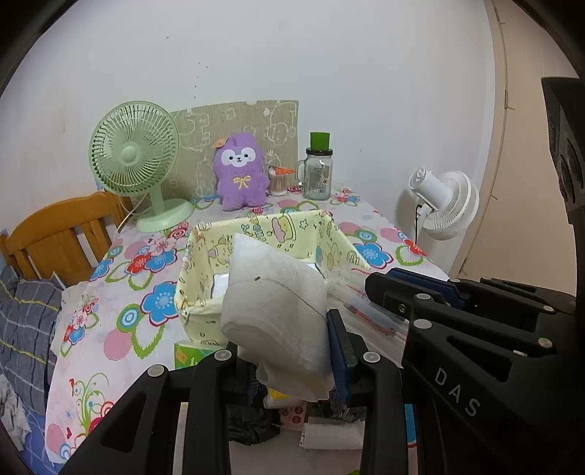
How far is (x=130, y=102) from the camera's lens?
0.276 meters

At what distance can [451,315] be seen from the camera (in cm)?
6.8

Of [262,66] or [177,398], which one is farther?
[262,66]

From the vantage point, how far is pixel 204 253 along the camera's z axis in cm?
30.6

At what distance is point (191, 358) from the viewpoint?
182mm

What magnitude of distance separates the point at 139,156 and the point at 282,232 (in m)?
0.341

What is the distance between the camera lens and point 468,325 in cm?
6.0

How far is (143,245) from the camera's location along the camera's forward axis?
1.430 ft

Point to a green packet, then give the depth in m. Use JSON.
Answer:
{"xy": [186, 356], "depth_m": 0.182}

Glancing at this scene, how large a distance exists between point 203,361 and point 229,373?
0.42 inches

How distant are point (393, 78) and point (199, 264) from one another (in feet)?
2.770

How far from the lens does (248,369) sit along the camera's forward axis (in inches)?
2.93

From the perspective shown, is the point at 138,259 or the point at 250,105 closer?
the point at 138,259

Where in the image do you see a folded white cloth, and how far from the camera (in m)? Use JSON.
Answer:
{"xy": [277, 303], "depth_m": 0.088}

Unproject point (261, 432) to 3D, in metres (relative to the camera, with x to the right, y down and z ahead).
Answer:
(-0.030, 0.157, 0.152)

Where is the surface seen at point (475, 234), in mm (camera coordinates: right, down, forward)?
(1049, -125, 993)

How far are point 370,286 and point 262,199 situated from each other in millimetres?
494

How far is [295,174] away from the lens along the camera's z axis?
2.251 ft

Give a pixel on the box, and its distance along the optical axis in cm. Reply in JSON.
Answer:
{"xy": [263, 225], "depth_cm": 31.9}
